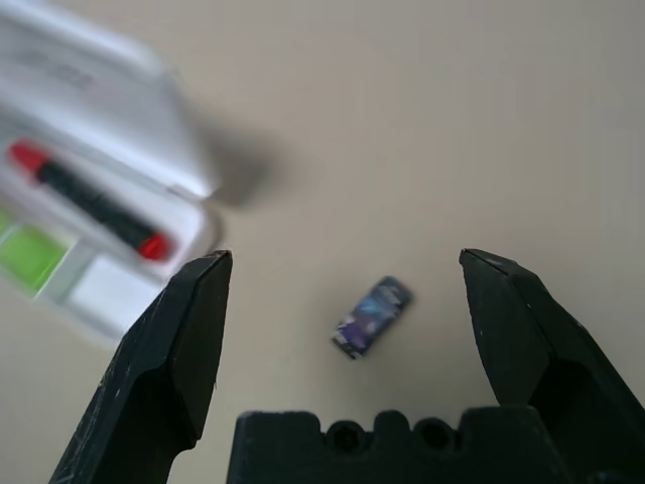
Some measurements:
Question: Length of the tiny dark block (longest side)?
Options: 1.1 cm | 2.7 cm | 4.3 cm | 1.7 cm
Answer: 4.3 cm

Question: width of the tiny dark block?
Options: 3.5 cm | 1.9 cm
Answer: 1.9 cm

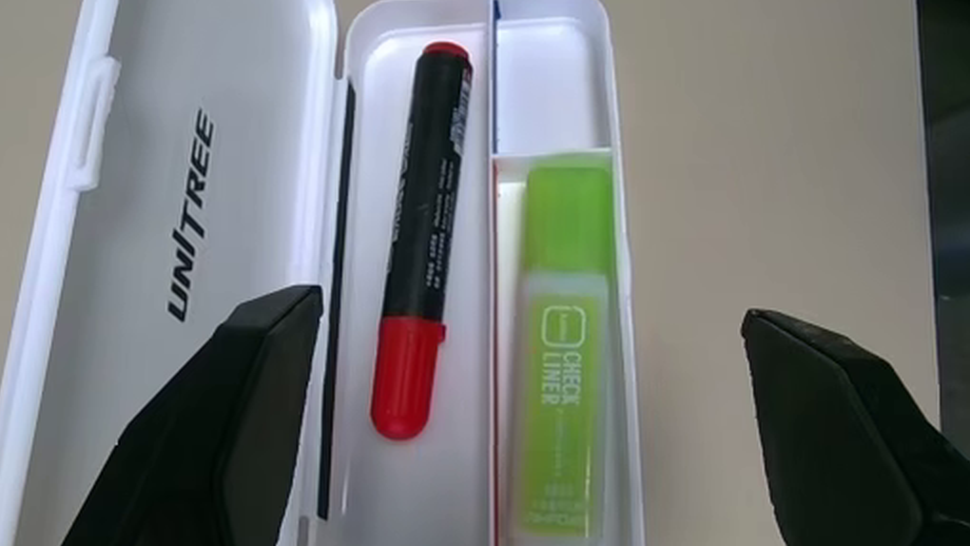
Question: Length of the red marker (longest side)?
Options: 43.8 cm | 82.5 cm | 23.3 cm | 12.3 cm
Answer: 12.3 cm

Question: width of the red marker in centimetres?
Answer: 1.7 cm

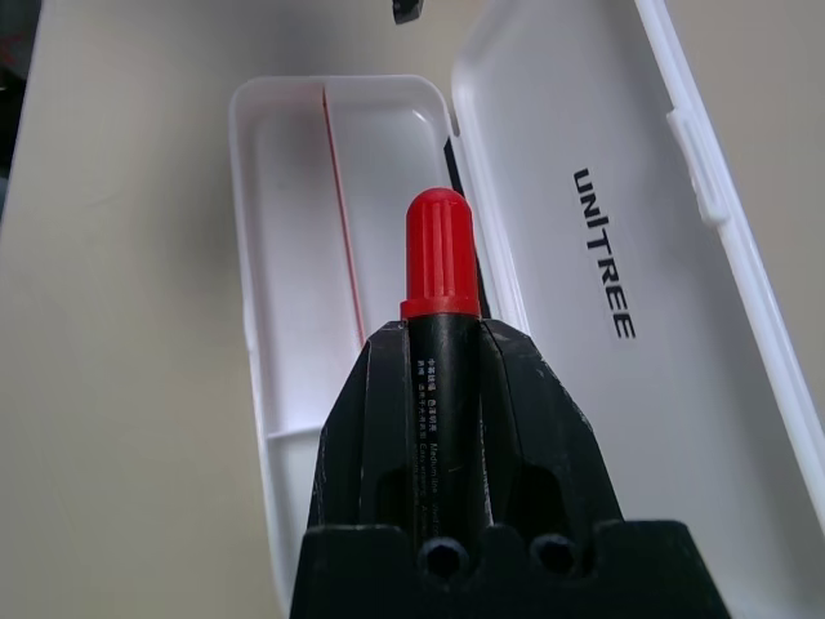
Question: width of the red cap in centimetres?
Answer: 1.7 cm

